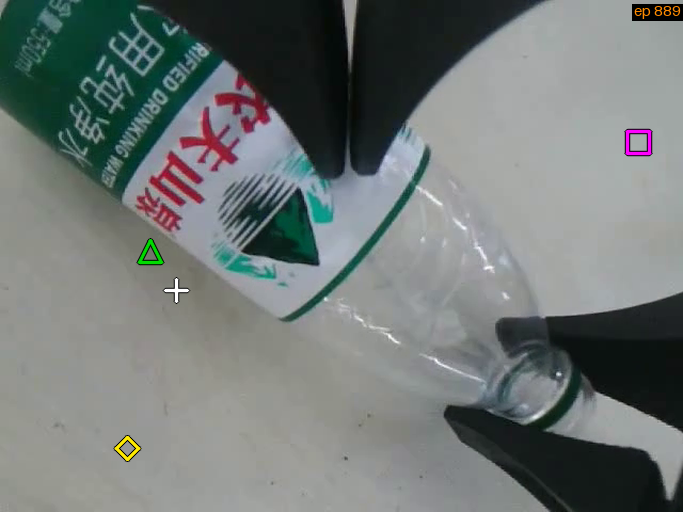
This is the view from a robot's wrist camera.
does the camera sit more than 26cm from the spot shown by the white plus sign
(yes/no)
No.
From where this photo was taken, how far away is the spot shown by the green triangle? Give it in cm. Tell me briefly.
Somewhere near 15.9cm.
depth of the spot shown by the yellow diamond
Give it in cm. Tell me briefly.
Roughly 15.2cm.
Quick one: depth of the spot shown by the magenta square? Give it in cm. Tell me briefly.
It's 25.6cm away.
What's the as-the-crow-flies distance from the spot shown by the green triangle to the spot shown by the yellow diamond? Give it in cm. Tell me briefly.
Just about 5.8cm.
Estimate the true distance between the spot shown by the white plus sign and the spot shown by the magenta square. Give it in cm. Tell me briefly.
I get 22.6cm.
